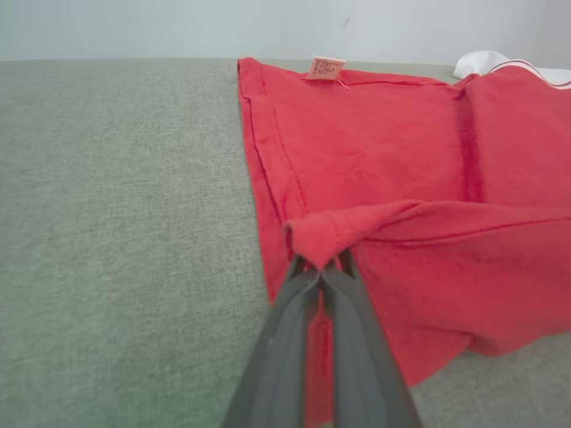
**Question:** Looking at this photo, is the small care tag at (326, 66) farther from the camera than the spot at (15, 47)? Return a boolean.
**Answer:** false

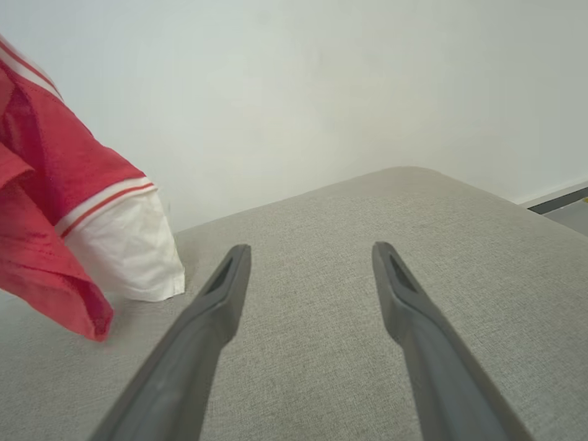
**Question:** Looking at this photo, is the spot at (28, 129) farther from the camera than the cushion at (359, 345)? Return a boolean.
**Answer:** true

